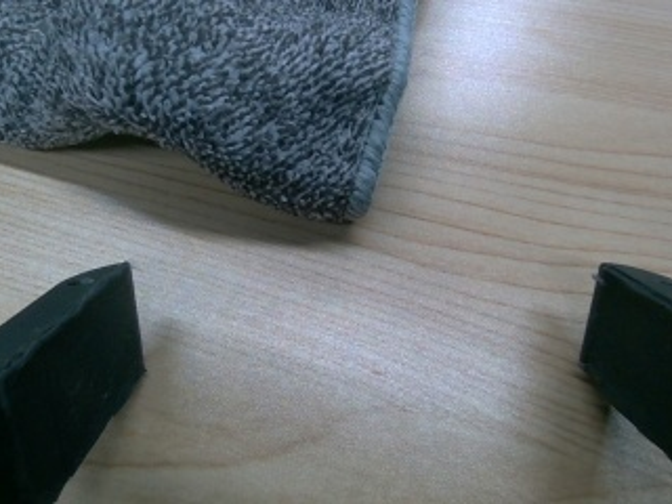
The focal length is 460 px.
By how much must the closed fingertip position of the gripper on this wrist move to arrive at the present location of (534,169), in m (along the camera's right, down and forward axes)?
(0.047, -0.028, 0.008)

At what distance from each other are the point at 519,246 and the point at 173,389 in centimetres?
8.5

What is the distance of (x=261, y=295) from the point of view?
104 mm

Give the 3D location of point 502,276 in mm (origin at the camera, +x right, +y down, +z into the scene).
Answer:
(39, 6, 107)

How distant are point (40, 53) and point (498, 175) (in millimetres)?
113

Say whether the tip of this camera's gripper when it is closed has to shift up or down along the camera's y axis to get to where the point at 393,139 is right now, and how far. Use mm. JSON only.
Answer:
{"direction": "up", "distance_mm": 37}

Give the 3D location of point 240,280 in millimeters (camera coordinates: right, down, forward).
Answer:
(-22, 7, 105)

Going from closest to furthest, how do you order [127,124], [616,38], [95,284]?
1. [95,284]
2. [127,124]
3. [616,38]

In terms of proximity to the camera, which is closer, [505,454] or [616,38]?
[505,454]

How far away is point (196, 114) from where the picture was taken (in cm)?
9.0

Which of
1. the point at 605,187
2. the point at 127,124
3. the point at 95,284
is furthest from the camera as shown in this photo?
the point at 605,187

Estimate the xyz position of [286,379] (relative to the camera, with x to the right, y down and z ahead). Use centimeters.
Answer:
(-1.0, 2.7, 9.5)

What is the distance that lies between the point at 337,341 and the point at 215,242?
1.49 inches

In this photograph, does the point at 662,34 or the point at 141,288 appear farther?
the point at 662,34

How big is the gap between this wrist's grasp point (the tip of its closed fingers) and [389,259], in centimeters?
1.0

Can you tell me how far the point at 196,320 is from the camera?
0.10 metres

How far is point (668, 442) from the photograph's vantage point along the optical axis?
0.07 meters

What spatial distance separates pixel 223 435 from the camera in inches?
3.51

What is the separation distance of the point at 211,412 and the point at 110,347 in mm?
29

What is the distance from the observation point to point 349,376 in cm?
9.6

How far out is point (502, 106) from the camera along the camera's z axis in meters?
0.13

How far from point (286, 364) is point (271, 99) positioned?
56mm

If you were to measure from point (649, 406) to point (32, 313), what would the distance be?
0.301 ft

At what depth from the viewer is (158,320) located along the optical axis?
0.328ft

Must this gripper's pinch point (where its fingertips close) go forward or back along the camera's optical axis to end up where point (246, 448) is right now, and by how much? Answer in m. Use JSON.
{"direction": "back", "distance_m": 0.024}

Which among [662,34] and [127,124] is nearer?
[127,124]

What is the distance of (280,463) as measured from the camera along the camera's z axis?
0.286 ft
